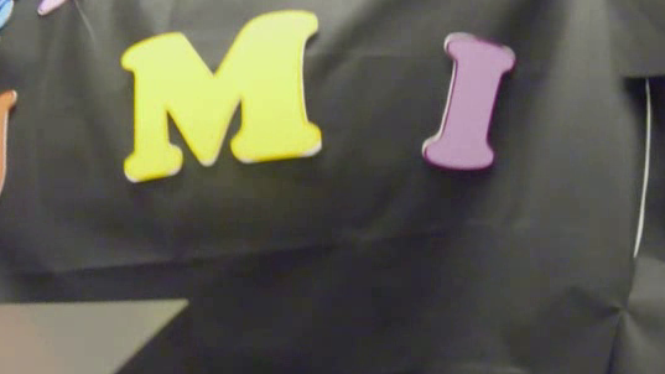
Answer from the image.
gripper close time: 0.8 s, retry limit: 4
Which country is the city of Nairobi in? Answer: Kenya
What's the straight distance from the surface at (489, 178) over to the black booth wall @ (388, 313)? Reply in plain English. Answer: About 356 mm.
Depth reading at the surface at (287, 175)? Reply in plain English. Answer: 685 mm or so.
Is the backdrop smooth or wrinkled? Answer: Wrinkled and creased.
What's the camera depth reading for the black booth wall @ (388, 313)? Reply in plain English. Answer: 726 mm, roughly.
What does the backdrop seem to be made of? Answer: It seems to be made of thin black fabric or plastic sheeting.
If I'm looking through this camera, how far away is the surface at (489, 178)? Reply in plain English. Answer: It's roughly 704 mm from the lens.
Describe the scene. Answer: Colorful letter shapes, including a yellow M and a purple I, are set against a wrinkled black backdrop. Parts of other colored shapes show at the left edge. A plain grayish shape fills the lower left corner.
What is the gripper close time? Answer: 0.8 s
